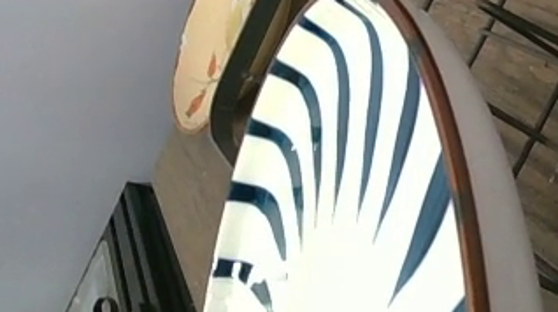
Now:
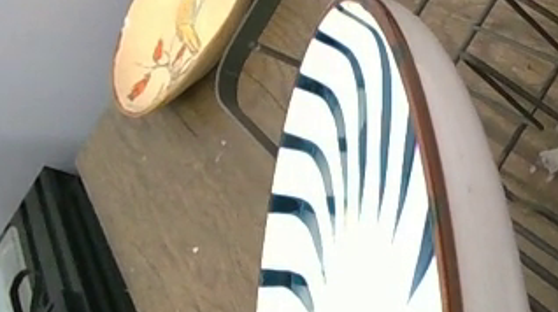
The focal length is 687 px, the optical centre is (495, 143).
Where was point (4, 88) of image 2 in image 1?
[82, 111]
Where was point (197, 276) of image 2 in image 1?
hidden
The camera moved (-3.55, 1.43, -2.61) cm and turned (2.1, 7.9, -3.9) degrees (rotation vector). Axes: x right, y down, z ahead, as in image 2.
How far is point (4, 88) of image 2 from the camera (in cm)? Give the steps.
Same point in image 1: (82, 111)
Lens distortion: too large to triangulate
Estimated depth: about 65.9 cm
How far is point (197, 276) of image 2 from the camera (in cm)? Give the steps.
Same point in image 1: hidden, so can't triangulate
Estimated depth: about 45.8 cm
